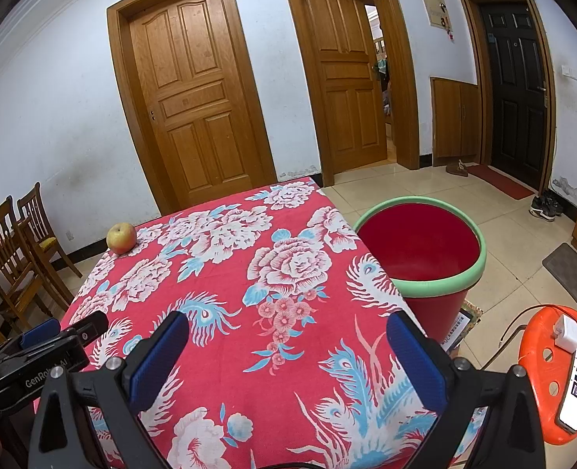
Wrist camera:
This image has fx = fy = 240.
Which of these is closer to the viewer: the spot at pixel (98, 200) or the spot at pixel (464, 308)? Reply in plain English.
=> the spot at pixel (464, 308)
Which of these is closer to the viewer: the spot at pixel (381, 365) or the spot at pixel (141, 109)? Reply in plain English.
=> the spot at pixel (381, 365)
Which of these is closer to the viewer: the spot at pixel (192, 53) or the spot at pixel (177, 166)? Reply in plain English.
=> the spot at pixel (192, 53)
In this photo, does the spot at pixel (137, 150) lie less than 100 centimetres from the point the shot was taken from?
=> No
